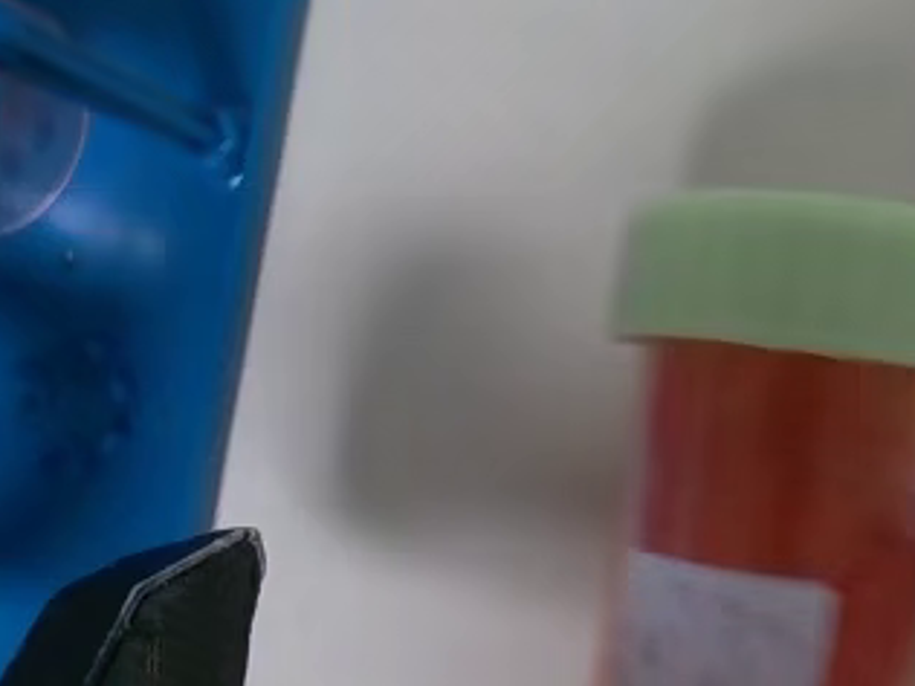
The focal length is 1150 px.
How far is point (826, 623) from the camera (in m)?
0.092
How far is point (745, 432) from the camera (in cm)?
9.2
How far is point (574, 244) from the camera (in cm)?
11.5
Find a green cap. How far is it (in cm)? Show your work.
Pixel: (797, 273)
Opposite edges: (818, 351), (836, 199)
Apparent span = √((836 − 818)² + (351 − 199)²) = 153 px
True span ≈ 1.2 cm
Depth = focal length × true span ÷ apparent span = 1150 × 1.2 ÷ 153 = 9.0 cm
